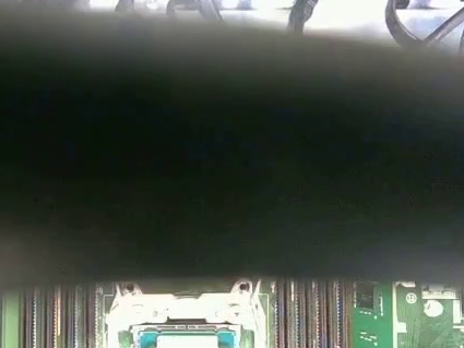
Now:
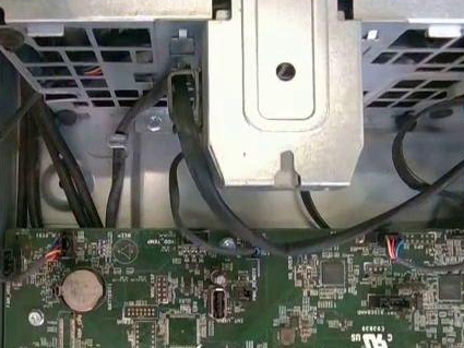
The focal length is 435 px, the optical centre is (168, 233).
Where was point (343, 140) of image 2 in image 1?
out of view
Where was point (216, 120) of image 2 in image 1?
out of view
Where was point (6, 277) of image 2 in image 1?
hidden
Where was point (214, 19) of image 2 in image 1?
out of view
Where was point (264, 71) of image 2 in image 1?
out of view
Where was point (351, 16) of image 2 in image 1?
out of view
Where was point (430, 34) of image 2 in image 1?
out of view
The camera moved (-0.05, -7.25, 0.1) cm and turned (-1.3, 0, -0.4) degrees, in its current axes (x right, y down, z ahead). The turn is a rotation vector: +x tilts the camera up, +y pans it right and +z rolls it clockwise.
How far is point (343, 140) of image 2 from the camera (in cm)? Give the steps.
Same point in image 1: out of view, so can't triangulate
Estimated depth ≈ 13.3 cm
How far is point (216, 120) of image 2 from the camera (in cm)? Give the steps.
Same point in image 1: out of view, so can't triangulate
Estimated depth ≈ 13.4 cm
